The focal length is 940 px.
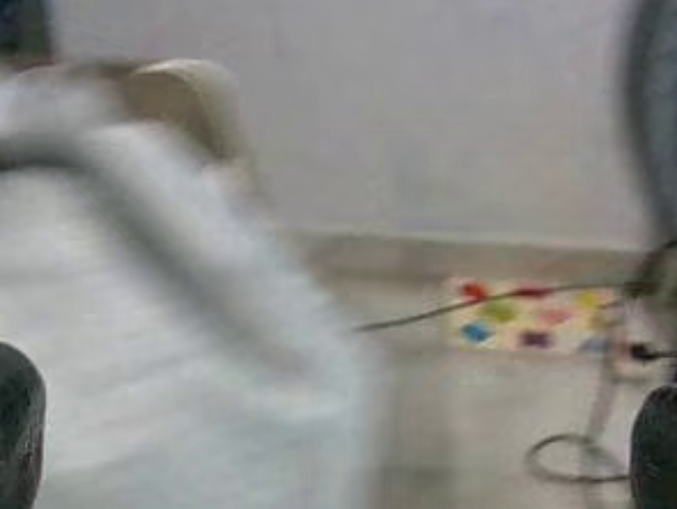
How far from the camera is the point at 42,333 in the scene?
185 millimetres

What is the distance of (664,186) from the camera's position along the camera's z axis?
51.5 cm

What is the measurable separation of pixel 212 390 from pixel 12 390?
113 millimetres

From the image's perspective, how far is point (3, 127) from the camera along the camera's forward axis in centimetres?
22.7

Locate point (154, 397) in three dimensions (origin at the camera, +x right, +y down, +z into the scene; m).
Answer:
(-0.038, 0.030, 0.191)

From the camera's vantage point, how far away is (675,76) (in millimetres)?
496

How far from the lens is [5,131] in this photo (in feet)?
0.744

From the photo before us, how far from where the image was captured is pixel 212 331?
0.719ft

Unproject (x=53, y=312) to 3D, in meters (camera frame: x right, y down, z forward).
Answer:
(-0.059, 0.012, 0.190)

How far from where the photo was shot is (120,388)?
0.187m

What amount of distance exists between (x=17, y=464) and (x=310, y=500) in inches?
5.34

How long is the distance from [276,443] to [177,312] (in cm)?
3.7

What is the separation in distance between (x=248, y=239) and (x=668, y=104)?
0.313 metres

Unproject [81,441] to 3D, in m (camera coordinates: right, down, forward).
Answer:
(-0.050, 0.036, 0.176)

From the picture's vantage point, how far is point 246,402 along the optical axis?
208 mm

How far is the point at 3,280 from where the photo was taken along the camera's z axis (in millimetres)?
190
